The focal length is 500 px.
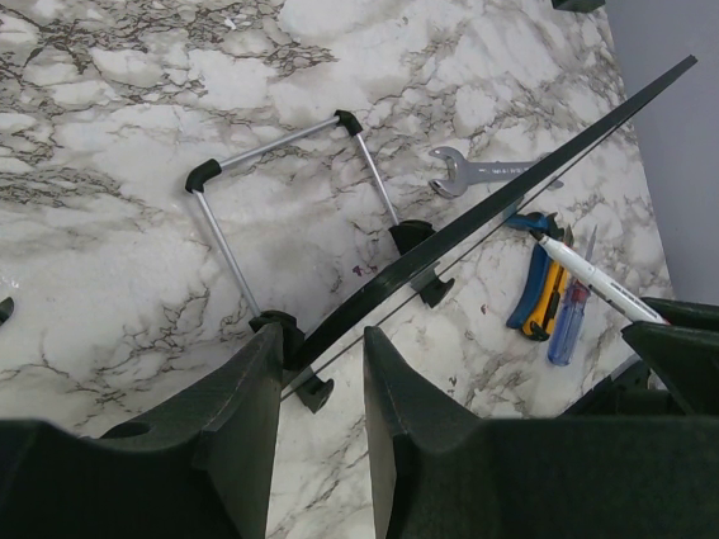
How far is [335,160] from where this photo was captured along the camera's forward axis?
15.00 inches

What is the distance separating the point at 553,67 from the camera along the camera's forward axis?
0.618 meters

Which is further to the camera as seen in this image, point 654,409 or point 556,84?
point 556,84

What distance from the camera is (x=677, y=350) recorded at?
0.755 ft

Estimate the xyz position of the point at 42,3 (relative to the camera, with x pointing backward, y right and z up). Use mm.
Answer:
(-266, -174, 146)

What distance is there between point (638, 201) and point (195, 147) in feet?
2.142

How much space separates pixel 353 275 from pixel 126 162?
17.4 cm

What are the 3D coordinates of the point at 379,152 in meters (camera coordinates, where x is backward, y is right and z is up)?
(-0.412, 0.017, 0.096)

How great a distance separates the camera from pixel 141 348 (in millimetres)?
274

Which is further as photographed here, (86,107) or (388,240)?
(388,240)

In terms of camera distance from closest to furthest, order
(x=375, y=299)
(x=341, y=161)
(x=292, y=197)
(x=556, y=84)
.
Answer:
(x=375, y=299) < (x=292, y=197) < (x=341, y=161) < (x=556, y=84)

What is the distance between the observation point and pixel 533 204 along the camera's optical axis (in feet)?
1.794

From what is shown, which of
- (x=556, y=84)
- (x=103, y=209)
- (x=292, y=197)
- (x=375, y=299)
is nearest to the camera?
(x=375, y=299)

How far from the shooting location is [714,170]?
71.4 centimetres

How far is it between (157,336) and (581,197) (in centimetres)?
53.0

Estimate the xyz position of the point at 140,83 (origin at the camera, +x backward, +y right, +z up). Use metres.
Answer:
(-0.294, -0.132, 0.112)

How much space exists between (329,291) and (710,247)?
0.659m

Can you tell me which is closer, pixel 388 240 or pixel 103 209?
pixel 103 209

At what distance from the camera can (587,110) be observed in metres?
0.662

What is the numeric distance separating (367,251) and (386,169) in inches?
2.97

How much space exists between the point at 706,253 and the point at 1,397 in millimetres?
860

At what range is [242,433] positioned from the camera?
8.5 centimetres

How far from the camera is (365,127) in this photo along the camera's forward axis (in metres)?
0.405
